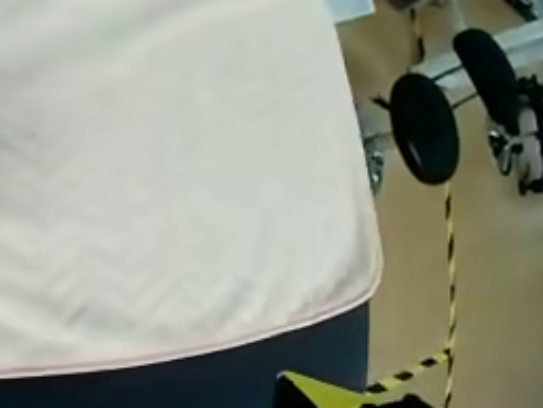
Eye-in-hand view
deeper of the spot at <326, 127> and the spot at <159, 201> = the spot at <326, 127>
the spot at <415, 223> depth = 162.9 cm
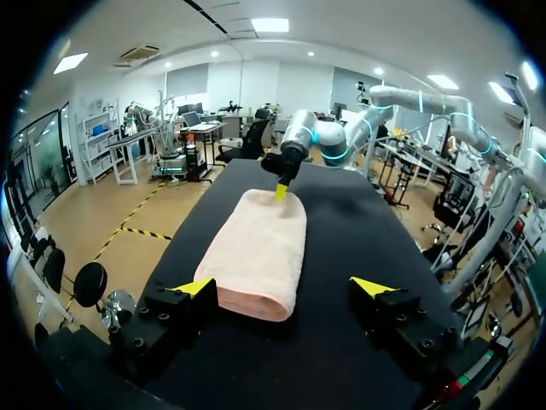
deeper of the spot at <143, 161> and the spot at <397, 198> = the spot at <143, 161>
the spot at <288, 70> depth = 340.6 cm
